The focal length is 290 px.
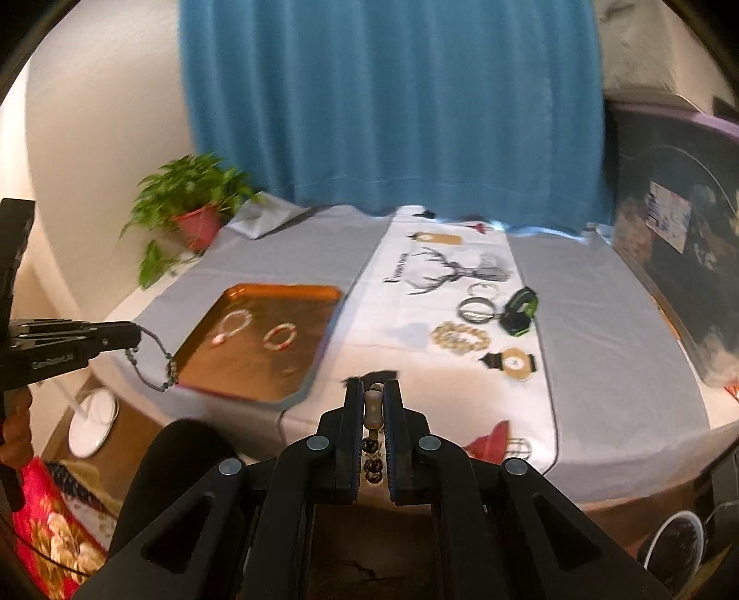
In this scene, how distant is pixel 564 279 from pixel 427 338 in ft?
1.145

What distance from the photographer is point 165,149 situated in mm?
631

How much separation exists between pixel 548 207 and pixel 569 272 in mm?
220

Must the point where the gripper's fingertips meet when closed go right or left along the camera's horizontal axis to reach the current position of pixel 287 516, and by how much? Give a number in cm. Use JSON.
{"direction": "left", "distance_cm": 1.8}

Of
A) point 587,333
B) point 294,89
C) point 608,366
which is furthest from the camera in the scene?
point 294,89

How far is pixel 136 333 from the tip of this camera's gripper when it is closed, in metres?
0.207

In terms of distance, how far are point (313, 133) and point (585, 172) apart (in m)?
0.761

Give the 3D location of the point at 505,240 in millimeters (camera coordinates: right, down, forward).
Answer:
(339, -179, 639)

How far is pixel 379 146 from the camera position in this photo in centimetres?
67.1

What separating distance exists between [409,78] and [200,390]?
0.834 m

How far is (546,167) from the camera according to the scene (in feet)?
1.777

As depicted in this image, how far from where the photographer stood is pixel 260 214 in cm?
75.0

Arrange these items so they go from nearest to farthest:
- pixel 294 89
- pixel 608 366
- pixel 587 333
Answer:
pixel 608 366
pixel 587 333
pixel 294 89

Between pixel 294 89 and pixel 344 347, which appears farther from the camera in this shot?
pixel 294 89

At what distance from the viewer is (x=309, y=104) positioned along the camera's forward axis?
2.066 ft

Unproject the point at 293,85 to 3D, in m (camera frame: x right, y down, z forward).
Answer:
(-0.212, -0.624, 0.575)

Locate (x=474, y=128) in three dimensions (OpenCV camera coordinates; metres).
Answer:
(0.256, -0.453, 0.558)

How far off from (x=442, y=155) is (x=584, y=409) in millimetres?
626

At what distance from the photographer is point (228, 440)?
14.56 inches

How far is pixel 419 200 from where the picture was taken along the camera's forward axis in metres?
0.787

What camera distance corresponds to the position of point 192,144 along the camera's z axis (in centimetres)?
73.4

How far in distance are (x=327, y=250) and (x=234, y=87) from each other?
0.654 meters

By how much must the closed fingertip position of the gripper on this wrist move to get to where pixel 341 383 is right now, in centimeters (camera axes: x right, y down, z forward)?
(-3.8, 5.3, 22.1)

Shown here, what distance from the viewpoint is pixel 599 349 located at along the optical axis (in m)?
0.335

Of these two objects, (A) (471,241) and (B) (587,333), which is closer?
(B) (587,333)

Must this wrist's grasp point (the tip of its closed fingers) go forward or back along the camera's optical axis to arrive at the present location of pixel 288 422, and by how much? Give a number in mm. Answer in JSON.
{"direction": "forward", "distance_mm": 180}

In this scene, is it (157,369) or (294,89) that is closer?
(157,369)
